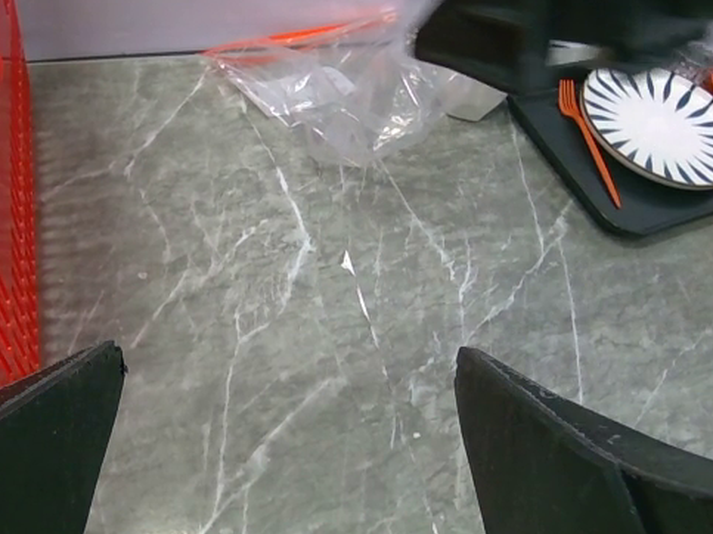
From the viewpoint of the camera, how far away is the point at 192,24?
617mm

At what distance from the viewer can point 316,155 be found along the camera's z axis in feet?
1.911

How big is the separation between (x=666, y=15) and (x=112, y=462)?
0.397 m

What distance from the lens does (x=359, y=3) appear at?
0.664 metres

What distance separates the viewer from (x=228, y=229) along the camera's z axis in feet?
1.679

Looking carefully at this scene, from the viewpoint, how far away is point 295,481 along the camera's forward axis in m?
0.404

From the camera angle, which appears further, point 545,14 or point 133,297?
point 133,297

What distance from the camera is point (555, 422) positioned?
9.5 cm

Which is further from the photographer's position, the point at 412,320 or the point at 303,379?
the point at 412,320

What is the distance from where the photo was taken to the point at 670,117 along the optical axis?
724 millimetres

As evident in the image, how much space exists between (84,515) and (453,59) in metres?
0.225

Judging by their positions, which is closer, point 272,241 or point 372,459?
point 372,459

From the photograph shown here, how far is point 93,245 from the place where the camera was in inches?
18.62

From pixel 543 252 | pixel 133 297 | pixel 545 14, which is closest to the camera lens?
pixel 545 14

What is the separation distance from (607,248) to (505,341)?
0.170m

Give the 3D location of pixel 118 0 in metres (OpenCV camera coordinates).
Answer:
(-0.238, -0.267, 0.568)

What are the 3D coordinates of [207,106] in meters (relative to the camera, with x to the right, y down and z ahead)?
(-0.154, -0.164, 0.590)

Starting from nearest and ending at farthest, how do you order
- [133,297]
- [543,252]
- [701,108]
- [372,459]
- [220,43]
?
[372,459], [133,297], [543,252], [220,43], [701,108]

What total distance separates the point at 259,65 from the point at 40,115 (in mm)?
234

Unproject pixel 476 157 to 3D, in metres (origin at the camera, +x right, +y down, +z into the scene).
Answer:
(0.125, -0.116, 0.628)

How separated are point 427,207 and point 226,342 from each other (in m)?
0.242

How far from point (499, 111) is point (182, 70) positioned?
14.01 inches

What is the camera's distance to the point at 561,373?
1.647ft
